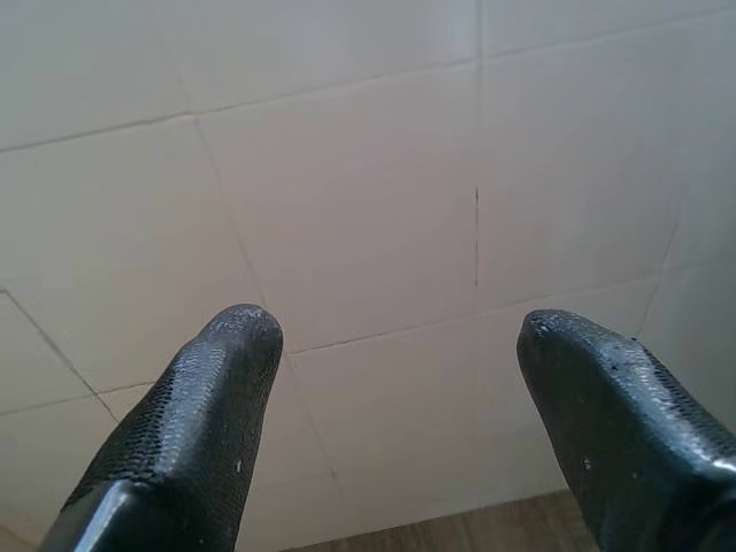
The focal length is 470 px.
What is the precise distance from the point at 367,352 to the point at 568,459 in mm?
410

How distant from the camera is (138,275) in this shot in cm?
37.3

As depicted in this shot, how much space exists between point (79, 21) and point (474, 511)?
0.850 meters

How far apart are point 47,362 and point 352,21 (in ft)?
1.268

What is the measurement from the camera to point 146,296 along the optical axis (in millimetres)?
389

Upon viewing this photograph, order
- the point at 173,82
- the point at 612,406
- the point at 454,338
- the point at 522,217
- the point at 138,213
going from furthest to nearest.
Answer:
the point at 454,338 → the point at 522,217 → the point at 138,213 → the point at 173,82 → the point at 612,406

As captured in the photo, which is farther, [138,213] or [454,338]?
[454,338]

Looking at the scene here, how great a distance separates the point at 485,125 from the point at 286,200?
0.513 feet

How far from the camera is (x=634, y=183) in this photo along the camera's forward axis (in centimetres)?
40.4

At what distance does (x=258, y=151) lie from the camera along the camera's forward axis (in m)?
0.323

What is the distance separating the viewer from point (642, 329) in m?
0.549

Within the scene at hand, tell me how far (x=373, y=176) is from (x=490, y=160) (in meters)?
0.092

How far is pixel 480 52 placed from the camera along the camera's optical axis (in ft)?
1.005

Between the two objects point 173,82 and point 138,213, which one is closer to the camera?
point 173,82

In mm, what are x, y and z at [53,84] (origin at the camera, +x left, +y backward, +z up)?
(185, -273, 112)

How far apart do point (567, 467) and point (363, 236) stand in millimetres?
315

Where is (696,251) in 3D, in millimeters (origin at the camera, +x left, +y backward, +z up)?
(-331, -476, 25)

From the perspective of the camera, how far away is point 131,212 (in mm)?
336

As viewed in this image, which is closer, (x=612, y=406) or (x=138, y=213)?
(x=612, y=406)

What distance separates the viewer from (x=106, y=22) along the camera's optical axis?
257 mm

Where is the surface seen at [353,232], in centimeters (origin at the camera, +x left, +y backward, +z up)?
(1.4, -38.4, 3.5)

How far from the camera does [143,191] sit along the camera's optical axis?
32.7cm

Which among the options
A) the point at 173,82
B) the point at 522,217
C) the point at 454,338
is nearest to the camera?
the point at 173,82
